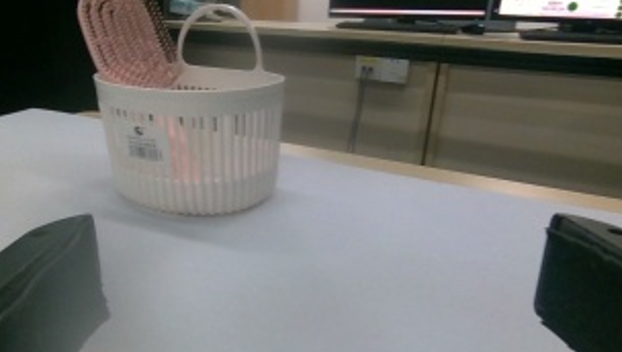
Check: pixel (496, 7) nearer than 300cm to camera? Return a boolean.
true

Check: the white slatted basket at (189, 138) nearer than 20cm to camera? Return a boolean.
false

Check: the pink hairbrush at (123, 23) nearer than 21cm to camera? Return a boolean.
false

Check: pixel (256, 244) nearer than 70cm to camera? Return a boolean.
true

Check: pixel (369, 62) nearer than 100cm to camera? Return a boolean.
false

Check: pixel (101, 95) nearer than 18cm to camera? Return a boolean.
false

